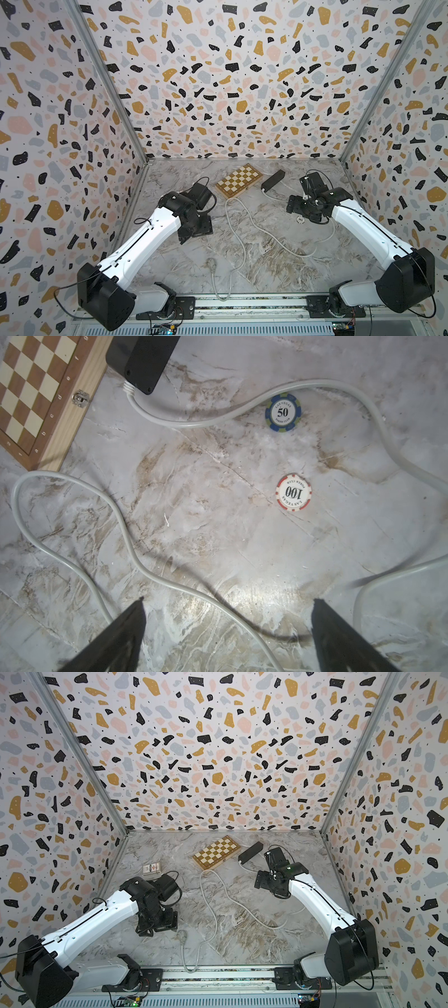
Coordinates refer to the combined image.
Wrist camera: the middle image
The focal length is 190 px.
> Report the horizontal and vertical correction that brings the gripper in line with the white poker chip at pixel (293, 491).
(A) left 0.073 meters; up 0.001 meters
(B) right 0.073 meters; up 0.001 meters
(B)
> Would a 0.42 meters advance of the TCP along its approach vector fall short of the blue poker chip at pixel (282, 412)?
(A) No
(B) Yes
(A)
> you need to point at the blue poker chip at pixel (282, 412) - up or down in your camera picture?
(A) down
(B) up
(B)
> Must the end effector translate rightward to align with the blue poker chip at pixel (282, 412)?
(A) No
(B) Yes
(B)
